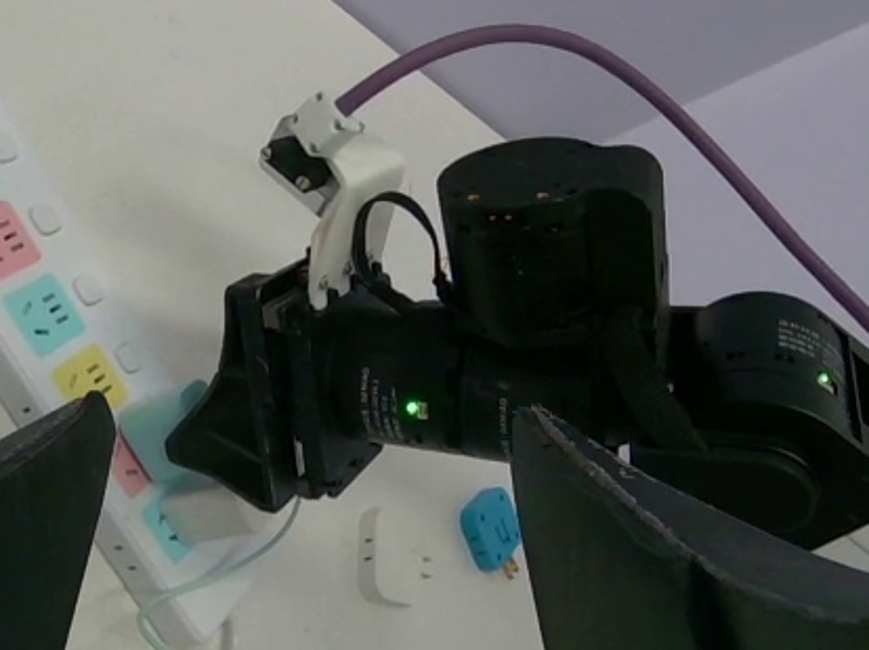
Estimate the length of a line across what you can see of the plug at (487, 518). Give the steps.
Physical size ≈ 6.6 cm
Endpoints: (480, 490), (500, 570)
Apparent size = √((500 − 480)² + (570 − 490)²) = 82 px
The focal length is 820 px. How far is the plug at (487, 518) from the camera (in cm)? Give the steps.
Depth = focal length × physical size / apparent size = 820 × 6.6 / 82 = 66.0 cm
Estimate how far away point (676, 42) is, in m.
0.842
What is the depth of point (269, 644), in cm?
48.9
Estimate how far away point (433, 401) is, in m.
0.308
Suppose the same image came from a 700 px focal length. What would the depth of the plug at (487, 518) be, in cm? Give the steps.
Depth = focal length × physical size / apparent size = 700 × 6.6 / 82 = 56.3 cm
